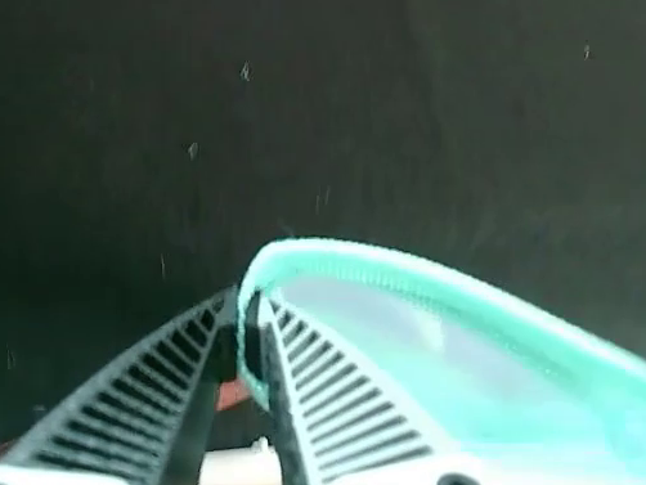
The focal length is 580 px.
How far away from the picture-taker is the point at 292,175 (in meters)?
0.31

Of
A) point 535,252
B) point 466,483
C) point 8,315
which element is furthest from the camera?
point 535,252

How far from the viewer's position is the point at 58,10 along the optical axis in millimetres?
282

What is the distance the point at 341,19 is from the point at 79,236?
0.19 m

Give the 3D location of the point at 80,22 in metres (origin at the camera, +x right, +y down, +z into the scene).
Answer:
(-0.122, -0.111, 0.285)

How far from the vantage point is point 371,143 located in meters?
0.33

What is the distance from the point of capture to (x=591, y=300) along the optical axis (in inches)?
14.39

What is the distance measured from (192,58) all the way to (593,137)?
255 mm

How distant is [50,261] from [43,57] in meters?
0.10

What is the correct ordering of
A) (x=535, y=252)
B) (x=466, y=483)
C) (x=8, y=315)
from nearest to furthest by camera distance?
(x=466, y=483) < (x=8, y=315) < (x=535, y=252)

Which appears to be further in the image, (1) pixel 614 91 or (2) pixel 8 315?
(1) pixel 614 91

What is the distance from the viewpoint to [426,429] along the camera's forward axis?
92mm

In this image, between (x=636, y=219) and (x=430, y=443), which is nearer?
(x=430, y=443)

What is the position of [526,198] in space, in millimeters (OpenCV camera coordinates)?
(122, -26, 360)

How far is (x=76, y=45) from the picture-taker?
0.28 m

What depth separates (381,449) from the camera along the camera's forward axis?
88 millimetres

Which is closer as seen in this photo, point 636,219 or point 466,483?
point 466,483

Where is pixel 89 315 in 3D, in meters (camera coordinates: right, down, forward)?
(-0.109, 0.034, 0.270)

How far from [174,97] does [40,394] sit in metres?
0.16

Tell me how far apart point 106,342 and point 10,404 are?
0.154 ft

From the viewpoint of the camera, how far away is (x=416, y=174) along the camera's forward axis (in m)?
0.34

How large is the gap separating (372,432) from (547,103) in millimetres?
334

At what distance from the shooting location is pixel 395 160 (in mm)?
334
